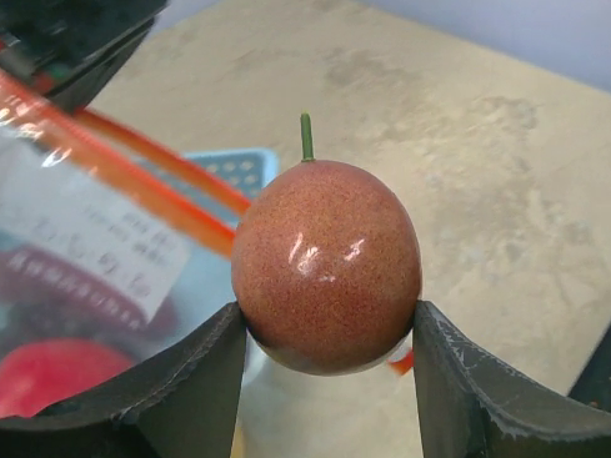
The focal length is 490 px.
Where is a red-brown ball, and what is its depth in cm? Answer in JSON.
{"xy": [326, 265], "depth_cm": 12.3}
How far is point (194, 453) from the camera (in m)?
0.093
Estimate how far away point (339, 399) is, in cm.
35.6
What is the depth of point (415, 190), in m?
0.487
